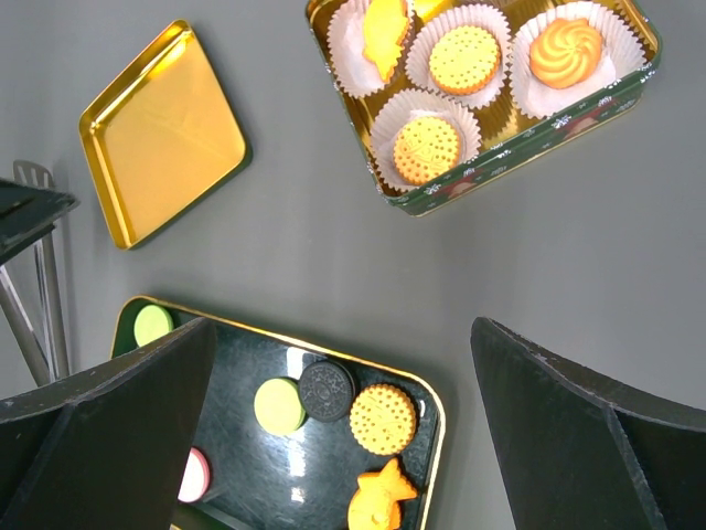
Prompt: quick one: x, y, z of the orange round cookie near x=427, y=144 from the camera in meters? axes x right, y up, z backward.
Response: (0.053, 0.088, -0.304)

